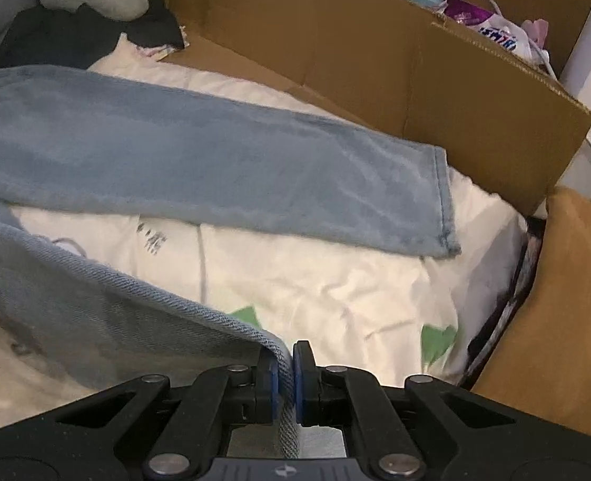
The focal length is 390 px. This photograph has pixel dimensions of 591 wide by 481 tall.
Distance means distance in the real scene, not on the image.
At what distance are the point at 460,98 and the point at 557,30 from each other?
1.212 feet

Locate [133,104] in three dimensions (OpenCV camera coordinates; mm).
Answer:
(-244, -207, 534)

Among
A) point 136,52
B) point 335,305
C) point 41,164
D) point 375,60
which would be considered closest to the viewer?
point 335,305

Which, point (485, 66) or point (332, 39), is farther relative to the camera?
point (332, 39)

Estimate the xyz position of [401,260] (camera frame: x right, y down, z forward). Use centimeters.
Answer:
(11.9, 2.2, 43.1)

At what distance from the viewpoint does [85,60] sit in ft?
1.92

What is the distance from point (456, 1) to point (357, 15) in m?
0.15

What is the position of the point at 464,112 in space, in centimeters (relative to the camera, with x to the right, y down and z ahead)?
(22.9, -17.4, 47.7)

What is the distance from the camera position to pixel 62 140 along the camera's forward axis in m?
0.48

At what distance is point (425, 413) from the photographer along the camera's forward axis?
0.241ft

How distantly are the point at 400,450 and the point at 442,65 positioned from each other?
0.51 metres

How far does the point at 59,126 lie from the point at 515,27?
0.68 m

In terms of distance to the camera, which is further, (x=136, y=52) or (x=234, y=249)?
(x=136, y=52)

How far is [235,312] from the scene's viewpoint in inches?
14.66

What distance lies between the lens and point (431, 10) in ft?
1.48

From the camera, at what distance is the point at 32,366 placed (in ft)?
0.96

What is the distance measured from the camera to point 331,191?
0.48 m

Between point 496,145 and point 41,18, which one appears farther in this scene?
point 41,18

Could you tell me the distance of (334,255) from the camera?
42.6 centimetres

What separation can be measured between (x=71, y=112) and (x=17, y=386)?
0.42 m

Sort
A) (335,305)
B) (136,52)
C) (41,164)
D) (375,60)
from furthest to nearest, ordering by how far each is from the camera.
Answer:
(136,52) → (375,60) → (41,164) → (335,305)

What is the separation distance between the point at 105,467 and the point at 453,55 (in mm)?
527

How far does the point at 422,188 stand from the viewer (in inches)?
19.39
